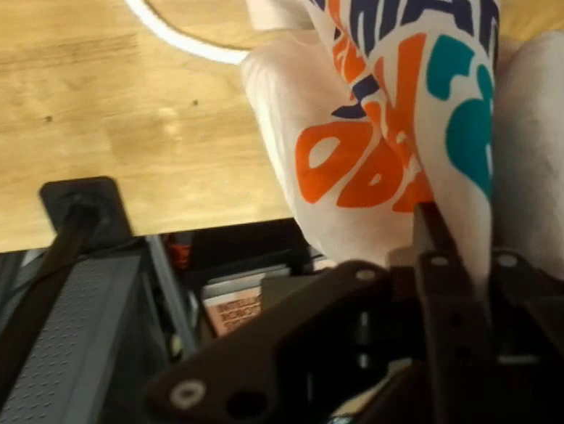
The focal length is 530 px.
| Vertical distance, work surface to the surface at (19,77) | 0.000 metres |
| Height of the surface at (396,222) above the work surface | 0.357 metres |
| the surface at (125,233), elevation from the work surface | 0.023 metres |
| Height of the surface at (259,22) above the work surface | 0.017 metres |
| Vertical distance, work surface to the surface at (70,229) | 0.059 metres |
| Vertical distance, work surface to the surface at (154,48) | 0.000 metres |
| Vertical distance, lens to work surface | 0.493 metres |
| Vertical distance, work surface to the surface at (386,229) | 0.358 metres |
